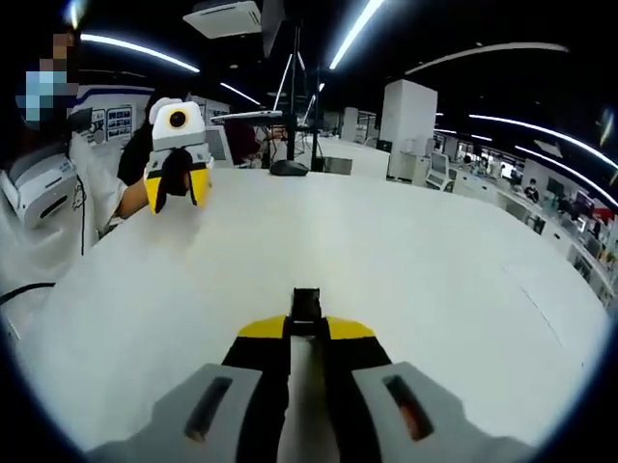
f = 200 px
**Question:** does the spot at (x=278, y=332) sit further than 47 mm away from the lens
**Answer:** yep

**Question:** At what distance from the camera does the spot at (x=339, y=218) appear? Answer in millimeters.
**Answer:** about 282 mm

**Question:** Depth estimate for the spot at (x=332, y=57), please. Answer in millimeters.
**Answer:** about 3152 mm

